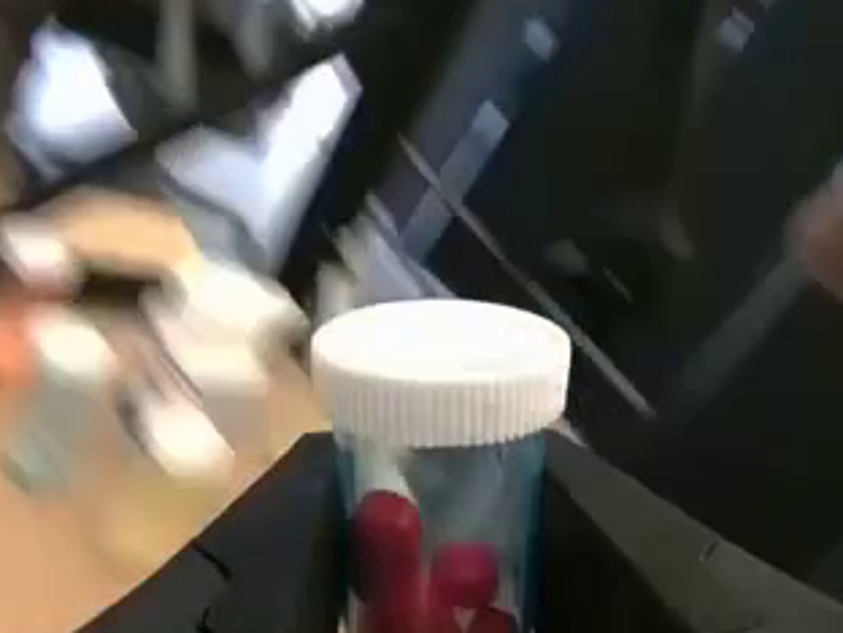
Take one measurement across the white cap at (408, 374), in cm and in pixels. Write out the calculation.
Actual size ≈ 2.5 cm
Endpoints: (314, 374), (568, 374)
Apparent size = 568 - 314 = 254 px
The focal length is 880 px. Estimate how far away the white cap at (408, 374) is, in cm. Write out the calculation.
Depth = focal length · actual size / apparent size = 880 · 2.5 / 254 = 8.7 cm
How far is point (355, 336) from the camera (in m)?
0.094
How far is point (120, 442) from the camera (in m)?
0.369
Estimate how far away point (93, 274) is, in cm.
51.5
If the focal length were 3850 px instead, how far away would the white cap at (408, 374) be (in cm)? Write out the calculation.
Depth = focal length · actual size / apparent size = 3850 · 2.5 / 254 = 37.9 cm
